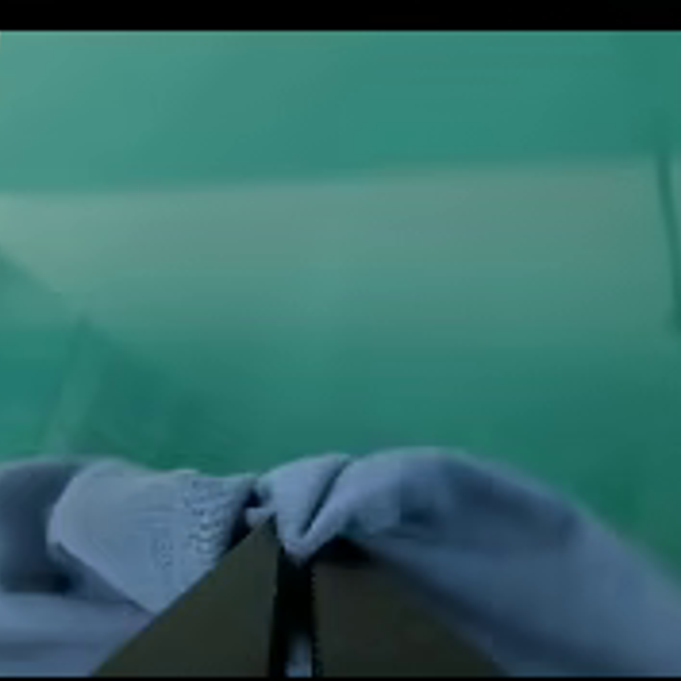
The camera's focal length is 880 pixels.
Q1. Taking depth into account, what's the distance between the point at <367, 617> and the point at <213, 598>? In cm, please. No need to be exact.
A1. I'd say 2 centimeters.

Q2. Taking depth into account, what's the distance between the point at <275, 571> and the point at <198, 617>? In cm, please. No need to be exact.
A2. I'd say 2 centimeters.

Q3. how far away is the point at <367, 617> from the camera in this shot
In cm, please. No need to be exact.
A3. Its depth is about 12 centimeters.

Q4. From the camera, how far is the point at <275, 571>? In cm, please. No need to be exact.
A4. The camera is 13 centimeters from the point at <275, 571>.

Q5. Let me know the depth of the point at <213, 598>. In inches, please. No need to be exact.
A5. Roughly 5 inches.

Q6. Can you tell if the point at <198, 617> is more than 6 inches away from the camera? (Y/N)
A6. N

